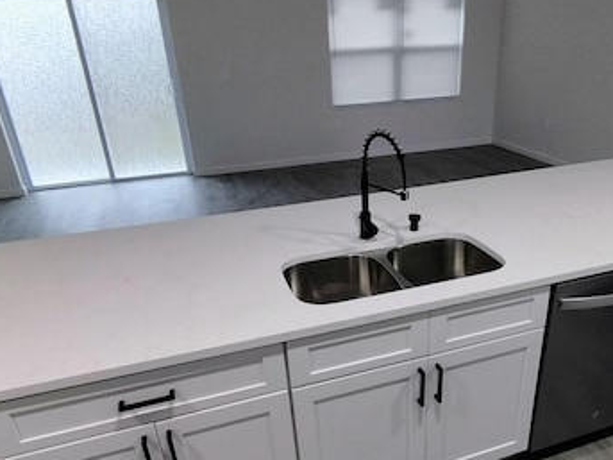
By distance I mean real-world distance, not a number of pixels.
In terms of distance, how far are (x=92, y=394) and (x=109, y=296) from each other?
0.34 m

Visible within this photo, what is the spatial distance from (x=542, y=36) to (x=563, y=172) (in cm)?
393

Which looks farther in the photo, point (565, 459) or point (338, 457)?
point (565, 459)

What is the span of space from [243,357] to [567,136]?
5229 millimetres

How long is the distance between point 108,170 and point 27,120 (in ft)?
2.75

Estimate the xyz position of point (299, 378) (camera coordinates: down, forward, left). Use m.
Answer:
(0.41, 1.35, 0.01)

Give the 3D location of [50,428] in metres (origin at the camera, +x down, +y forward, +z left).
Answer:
(0.47, 1.23, 0.59)

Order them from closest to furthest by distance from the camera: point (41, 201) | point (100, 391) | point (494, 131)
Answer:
point (100, 391) < point (41, 201) < point (494, 131)

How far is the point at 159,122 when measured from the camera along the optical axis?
5.79 metres

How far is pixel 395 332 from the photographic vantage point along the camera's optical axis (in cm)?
138

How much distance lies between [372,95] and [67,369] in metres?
5.46

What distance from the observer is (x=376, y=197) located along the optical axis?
2135mm

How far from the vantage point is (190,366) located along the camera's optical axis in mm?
1259

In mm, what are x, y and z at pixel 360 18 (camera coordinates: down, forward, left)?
(-2318, 5815, -641)

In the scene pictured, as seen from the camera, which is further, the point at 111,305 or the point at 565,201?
the point at 565,201

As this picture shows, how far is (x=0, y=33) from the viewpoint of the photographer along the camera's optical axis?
5246 millimetres

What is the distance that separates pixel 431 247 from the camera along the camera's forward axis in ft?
5.88

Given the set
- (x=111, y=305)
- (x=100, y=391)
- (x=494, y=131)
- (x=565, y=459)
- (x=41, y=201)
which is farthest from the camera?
(x=494, y=131)

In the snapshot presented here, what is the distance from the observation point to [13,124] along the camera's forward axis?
5.51 meters

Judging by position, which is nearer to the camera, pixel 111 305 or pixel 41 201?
pixel 111 305

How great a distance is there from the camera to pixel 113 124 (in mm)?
5699

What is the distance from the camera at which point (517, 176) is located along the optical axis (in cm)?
233

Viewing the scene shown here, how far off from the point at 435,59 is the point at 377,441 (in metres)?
5.55
